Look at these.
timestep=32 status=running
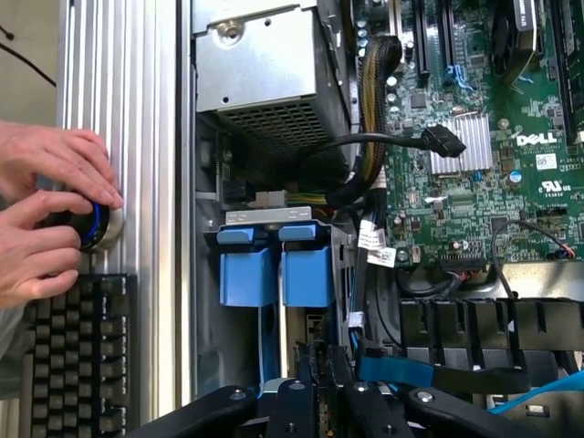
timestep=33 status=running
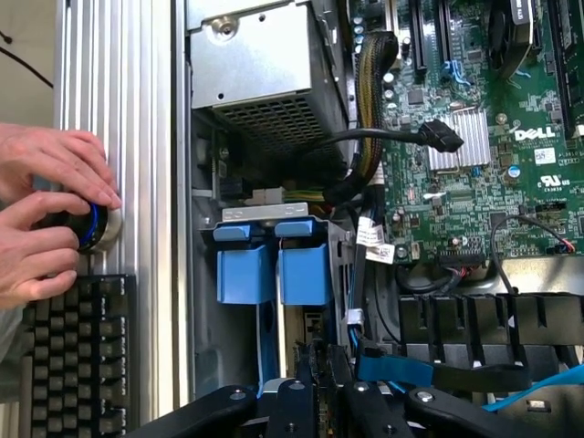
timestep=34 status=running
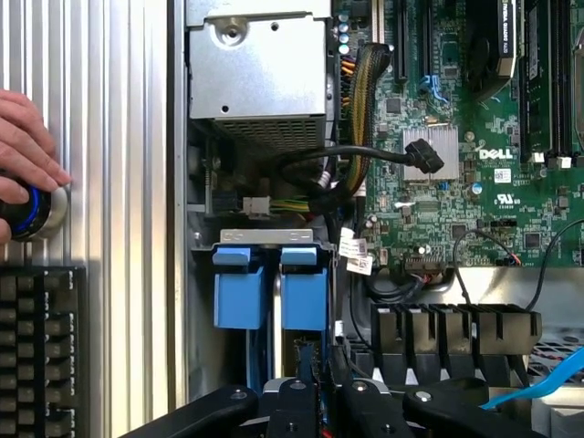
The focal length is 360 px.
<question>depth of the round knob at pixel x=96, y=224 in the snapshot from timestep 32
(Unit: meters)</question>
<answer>0.365 m</answer>
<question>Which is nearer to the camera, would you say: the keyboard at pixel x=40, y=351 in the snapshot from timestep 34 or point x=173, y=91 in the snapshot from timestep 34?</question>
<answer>point x=173, y=91 in the snapshot from timestep 34</answer>
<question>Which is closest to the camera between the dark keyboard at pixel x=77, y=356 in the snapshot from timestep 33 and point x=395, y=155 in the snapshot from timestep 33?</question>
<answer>point x=395, y=155 in the snapshot from timestep 33</answer>
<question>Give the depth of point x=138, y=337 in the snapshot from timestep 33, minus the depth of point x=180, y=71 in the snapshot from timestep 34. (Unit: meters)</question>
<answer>0.204 m</answer>
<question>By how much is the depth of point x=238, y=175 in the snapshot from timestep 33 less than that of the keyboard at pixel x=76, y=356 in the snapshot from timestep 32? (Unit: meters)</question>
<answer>0.128 m</answer>
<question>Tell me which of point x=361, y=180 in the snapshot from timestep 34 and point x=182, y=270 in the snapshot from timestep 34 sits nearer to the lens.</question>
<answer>point x=182, y=270 in the snapshot from timestep 34</answer>
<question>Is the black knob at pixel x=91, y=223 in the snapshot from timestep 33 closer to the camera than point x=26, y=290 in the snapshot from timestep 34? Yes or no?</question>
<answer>no</answer>
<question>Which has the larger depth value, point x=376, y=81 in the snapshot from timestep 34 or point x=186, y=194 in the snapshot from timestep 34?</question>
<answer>point x=376, y=81 in the snapshot from timestep 34</answer>
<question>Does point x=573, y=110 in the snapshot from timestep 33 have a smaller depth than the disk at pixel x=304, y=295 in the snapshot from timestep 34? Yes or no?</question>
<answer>no</answer>
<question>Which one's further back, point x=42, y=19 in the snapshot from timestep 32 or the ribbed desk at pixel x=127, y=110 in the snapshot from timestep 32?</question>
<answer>point x=42, y=19 in the snapshot from timestep 32</answer>
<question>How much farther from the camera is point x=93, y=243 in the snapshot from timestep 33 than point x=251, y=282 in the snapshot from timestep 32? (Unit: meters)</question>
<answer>0.191 m</answer>
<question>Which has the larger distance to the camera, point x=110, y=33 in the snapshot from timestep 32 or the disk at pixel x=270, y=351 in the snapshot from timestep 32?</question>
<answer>point x=110, y=33 in the snapshot from timestep 32</answer>
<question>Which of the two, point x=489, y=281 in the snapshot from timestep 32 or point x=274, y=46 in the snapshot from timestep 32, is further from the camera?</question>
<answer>point x=489, y=281 in the snapshot from timestep 32</answer>
